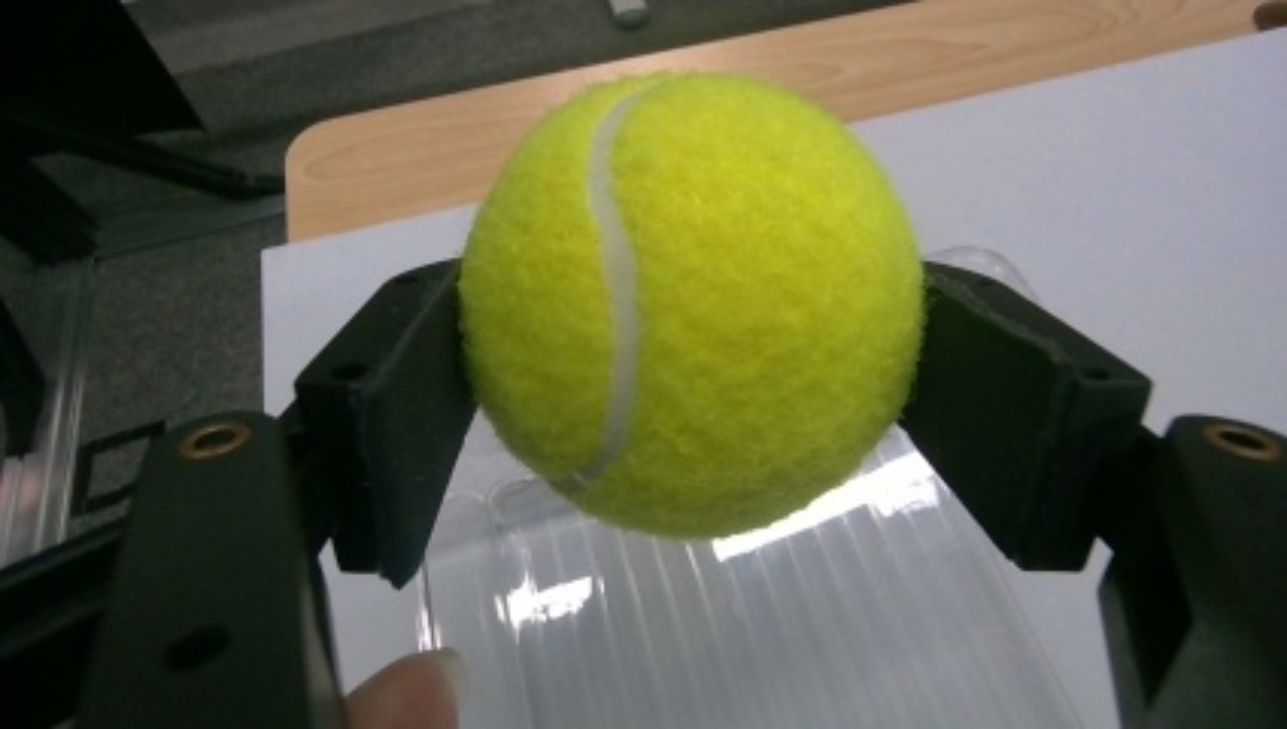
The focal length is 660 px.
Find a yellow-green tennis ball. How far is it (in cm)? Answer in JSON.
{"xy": [690, 268], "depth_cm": 7.9}
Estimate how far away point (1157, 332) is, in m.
0.246
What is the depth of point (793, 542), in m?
0.210
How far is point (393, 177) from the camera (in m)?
0.322
